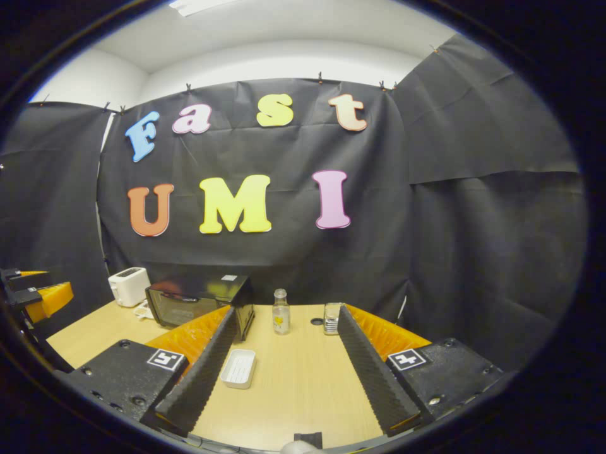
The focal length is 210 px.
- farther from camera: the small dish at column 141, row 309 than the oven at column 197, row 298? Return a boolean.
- true
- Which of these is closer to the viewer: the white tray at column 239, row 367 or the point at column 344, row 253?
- the white tray at column 239, row 367
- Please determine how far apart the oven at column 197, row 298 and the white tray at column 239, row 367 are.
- 26.2 centimetres
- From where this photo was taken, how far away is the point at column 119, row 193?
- 75.0 centimetres
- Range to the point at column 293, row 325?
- 64.7 centimetres
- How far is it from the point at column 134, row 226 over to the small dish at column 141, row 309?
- 51.3 centimetres
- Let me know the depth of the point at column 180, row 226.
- 86.6 centimetres
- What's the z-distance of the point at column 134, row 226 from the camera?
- 80.3 centimetres
